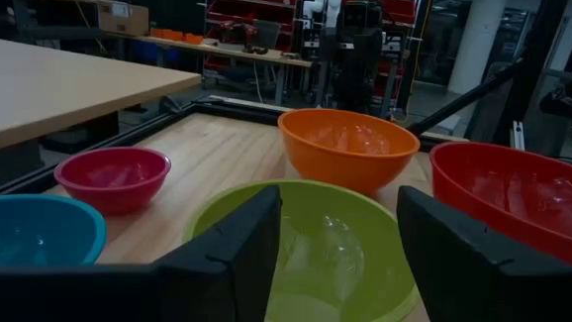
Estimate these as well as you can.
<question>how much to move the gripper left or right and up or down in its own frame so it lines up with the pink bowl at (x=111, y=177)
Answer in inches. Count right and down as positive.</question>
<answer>(-11.0, 4.9)</answer>
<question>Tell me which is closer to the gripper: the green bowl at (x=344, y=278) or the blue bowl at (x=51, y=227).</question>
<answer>green bowl</answer>
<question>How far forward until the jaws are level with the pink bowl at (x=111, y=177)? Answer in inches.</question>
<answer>10.9</answer>
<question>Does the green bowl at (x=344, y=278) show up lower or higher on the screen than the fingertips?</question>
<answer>lower</answer>
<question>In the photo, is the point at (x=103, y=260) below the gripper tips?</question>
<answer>yes</answer>
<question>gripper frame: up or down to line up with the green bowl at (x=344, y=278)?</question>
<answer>down</answer>
